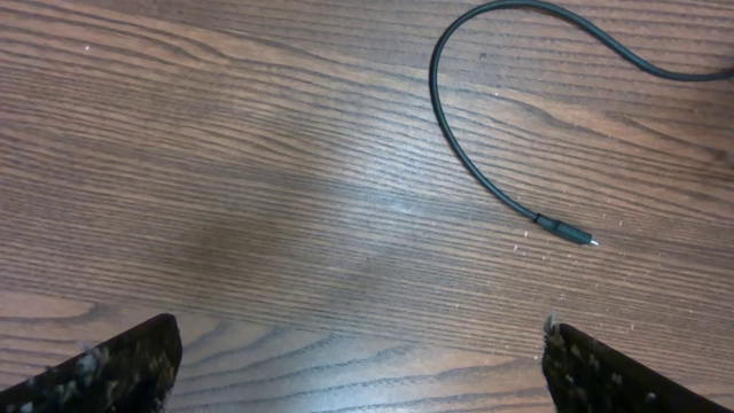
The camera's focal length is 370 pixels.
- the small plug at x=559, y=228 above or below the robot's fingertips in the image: above
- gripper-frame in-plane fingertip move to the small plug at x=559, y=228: right 118 mm, down 40 mm
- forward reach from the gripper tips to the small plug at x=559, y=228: 129 mm
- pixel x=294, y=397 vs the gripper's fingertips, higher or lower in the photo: lower
